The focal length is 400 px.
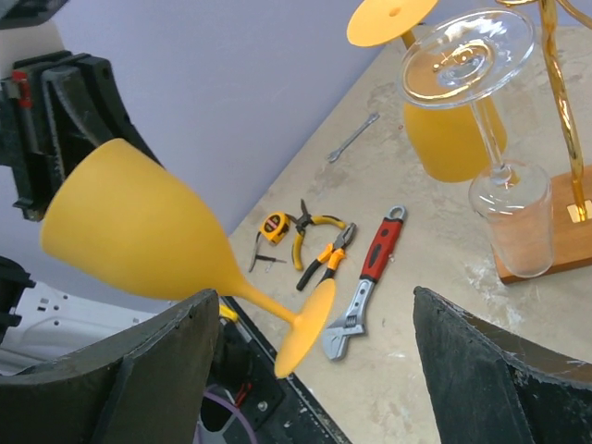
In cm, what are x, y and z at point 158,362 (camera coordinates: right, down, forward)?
(-3.2, 3.2, 9.4)

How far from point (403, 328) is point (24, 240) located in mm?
634

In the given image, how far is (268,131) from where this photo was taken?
33.74 inches

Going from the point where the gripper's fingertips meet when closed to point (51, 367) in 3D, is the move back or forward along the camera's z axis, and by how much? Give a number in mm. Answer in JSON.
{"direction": "back", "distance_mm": 73}

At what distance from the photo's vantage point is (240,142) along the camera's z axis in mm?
833

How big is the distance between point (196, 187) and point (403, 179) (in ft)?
1.342

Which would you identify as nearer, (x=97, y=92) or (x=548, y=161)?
(x=97, y=92)

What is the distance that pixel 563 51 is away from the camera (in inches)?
23.75

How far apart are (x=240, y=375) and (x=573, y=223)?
0.505m

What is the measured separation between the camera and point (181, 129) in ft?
2.507

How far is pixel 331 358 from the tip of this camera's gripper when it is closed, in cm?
44.1

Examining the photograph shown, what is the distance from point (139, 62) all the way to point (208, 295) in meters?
0.668

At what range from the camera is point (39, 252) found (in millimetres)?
714

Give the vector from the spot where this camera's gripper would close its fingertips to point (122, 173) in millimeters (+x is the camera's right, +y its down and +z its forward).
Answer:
(-104, -55, 84)

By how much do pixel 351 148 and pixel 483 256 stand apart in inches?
14.35

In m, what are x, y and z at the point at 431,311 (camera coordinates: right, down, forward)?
(0.042, 0.028, 0.123)

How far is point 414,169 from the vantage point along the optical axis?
0.662 meters

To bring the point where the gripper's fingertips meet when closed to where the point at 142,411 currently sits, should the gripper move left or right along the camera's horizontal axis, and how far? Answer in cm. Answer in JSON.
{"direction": "left", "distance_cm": 3.9}

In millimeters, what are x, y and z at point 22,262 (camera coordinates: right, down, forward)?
(-466, 69, 707)

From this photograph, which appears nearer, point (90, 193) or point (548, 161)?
point (90, 193)

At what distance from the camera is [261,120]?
2.748 feet

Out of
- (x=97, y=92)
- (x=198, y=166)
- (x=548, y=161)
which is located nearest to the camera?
(x=97, y=92)

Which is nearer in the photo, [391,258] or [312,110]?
[391,258]

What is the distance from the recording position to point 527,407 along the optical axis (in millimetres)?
65

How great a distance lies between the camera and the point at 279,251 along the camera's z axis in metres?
0.759

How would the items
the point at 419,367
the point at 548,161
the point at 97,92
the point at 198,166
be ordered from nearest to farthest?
the point at 97,92
the point at 419,367
the point at 548,161
the point at 198,166

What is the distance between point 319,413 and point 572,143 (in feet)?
1.444
